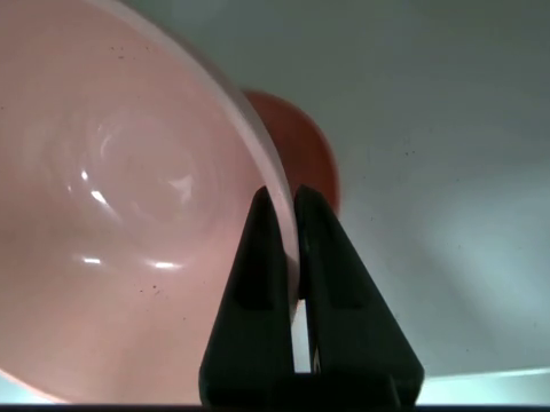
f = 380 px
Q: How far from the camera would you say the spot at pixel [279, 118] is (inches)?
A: Roughly 7.9in from the viewpoint.
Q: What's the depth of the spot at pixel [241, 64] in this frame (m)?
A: 0.268m, roughly.
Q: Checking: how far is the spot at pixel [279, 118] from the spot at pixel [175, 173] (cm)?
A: ~7.1cm
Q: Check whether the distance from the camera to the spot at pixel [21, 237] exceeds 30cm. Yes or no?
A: No
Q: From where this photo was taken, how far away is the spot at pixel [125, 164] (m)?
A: Estimated at 0.157m.
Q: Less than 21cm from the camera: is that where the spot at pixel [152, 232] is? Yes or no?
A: Yes
